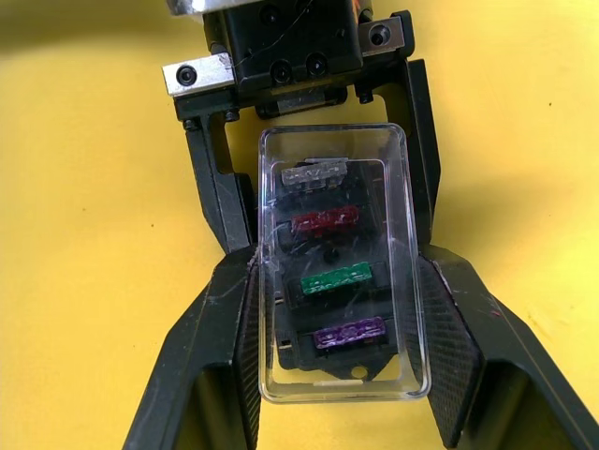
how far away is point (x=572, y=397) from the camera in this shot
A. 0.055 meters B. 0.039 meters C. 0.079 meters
A.
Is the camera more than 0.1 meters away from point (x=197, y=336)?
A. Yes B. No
B.
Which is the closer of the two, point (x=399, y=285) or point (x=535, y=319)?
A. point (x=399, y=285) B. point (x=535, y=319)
A.
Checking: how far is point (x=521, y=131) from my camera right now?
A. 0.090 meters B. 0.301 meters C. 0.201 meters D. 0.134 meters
D.
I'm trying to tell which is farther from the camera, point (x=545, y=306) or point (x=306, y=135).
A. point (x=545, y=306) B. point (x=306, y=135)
A.
